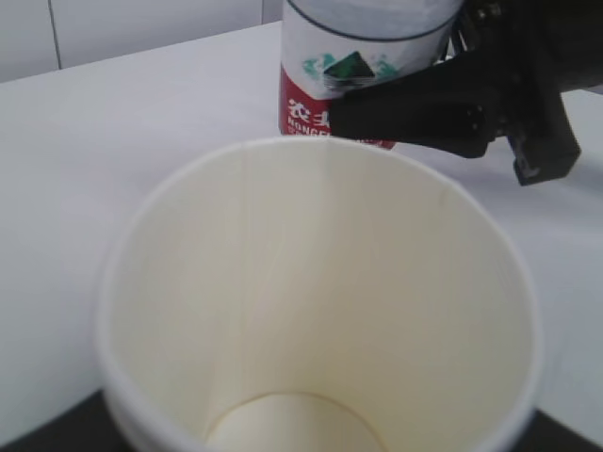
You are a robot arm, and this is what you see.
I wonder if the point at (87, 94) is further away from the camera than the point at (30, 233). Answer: Yes
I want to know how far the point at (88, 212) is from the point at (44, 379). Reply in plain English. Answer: Best guess: 9.6 centimeters.
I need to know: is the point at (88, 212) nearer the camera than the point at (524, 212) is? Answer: Yes
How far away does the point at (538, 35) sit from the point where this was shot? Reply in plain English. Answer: Looks like 17.2 centimeters.
